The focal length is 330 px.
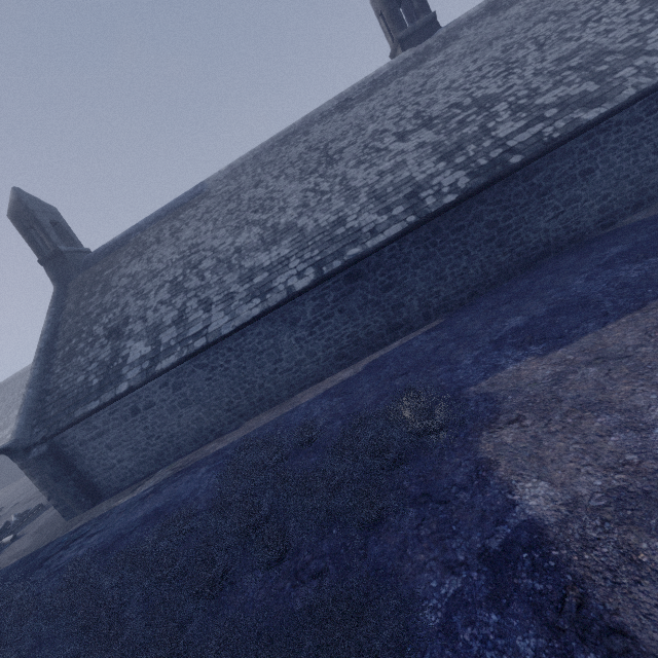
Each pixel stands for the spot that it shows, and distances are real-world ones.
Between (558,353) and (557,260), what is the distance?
16.7ft

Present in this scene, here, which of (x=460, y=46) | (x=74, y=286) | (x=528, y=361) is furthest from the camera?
(x=74, y=286)

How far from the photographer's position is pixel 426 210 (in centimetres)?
937

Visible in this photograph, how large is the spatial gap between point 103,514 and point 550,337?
42.5ft

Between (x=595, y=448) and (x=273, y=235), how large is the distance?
10199 millimetres

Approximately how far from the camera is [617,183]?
9.20m

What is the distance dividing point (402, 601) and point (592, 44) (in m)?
15.3

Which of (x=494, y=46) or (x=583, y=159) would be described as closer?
(x=583, y=159)

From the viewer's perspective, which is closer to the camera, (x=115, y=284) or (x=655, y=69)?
(x=655, y=69)

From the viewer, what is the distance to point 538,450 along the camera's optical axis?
404cm

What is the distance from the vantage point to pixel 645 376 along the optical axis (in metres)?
4.19

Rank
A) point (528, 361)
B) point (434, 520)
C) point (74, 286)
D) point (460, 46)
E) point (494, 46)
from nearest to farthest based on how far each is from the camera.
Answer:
point (434, 520), point (528, 361), point (494, 46), point (460, 46), point (74, 286)

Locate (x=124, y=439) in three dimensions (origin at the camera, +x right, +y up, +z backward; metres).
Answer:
(-6.86, -3.72, -11.06)

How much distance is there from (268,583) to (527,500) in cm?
343

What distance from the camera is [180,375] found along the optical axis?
10.5m

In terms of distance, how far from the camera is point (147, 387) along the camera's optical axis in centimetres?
1066

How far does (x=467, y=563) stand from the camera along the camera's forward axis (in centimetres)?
329

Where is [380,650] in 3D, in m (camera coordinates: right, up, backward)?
(0.44, -2.75, -2.81)

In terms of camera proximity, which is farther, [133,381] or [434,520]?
[133,381]

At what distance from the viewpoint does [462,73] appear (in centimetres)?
1212

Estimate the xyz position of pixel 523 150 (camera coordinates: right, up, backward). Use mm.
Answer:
(5376, 4922, -9078)

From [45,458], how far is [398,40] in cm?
2087

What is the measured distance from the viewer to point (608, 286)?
21.7ft
